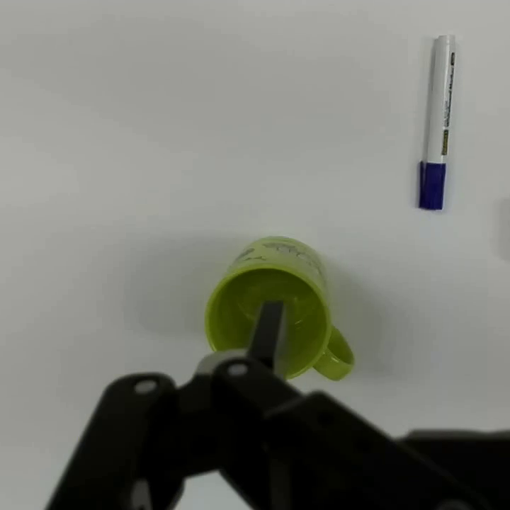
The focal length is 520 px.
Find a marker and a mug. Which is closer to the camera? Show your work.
Marker: pixel (440, 106), depth ≈ 41.0 cm
Mug: pixel (280, 255), depth ≈ 36.8 cm
Depths: 36.8 < 41.0
Closer: mug
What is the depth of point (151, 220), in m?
0.426
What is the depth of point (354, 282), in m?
0.444
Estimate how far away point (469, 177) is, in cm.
42.4
